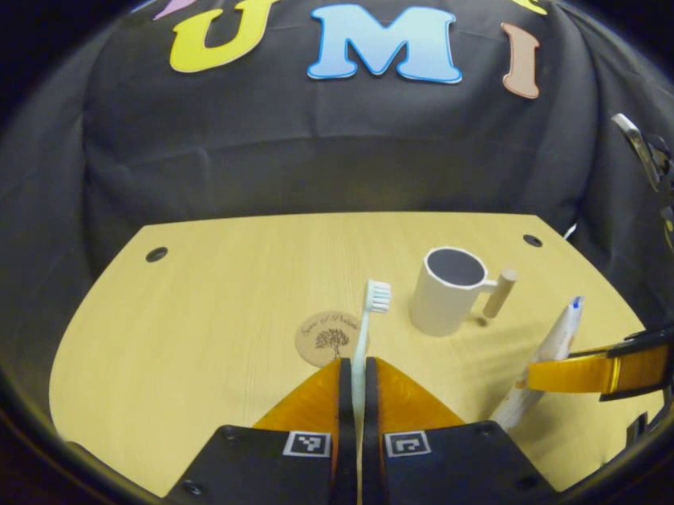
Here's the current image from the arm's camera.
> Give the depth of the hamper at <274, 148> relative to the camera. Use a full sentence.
I'd need a view that shows the hamper, and this one doesn't.
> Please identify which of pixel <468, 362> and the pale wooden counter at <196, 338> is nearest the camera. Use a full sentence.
Between pixel <468, 362> and the pale wooden counter at <196, 338>, the one that comes first in depth is pixel <468, 362>.
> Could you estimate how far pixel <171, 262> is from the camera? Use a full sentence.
Relative to the camera, pixel <171, 262> sits at a depth of 51.8 cm.
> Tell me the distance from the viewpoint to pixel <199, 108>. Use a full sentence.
Pixel <199, 108> is at a depth of 47.2 cm.
